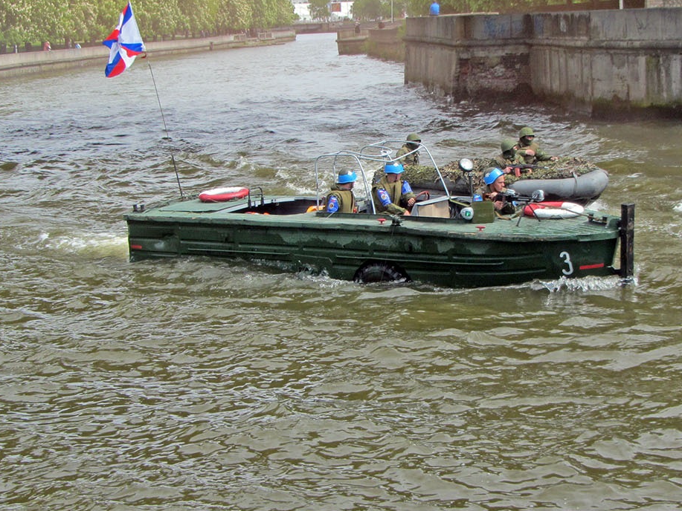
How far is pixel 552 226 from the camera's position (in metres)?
11.7

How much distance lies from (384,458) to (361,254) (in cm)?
462

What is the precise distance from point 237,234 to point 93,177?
38.3 feet

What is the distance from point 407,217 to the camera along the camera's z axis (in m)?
12.2

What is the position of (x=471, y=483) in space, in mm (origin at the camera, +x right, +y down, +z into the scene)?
(929, 1621, 7485)

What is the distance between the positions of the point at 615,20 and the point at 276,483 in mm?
22608

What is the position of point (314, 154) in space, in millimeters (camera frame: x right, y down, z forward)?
(-654, -2474, 25964)

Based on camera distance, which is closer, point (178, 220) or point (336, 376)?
point (336, 376)

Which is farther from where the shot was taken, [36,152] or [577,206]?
[36,152]

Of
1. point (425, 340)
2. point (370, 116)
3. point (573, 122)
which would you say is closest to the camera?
point (425, 340)

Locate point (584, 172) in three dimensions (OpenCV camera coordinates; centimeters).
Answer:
(363, -124, 1568)

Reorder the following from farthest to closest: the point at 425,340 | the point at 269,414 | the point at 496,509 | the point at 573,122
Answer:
the point at 573,122 > the point at 425,340 > the point at 269,414 > the point at 496,509

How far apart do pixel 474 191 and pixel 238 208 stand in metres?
3.89

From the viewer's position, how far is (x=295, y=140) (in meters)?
29.4

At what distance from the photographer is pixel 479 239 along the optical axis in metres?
11.6

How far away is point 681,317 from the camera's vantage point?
10.7 meters

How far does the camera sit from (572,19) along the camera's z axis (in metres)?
30.1

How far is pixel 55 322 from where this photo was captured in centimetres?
1194

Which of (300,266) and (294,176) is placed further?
(294,176)

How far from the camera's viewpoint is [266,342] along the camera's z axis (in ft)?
35.4

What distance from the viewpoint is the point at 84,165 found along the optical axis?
1025 inches

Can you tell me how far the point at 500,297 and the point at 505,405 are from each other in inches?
117

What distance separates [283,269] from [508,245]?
295 centimetres
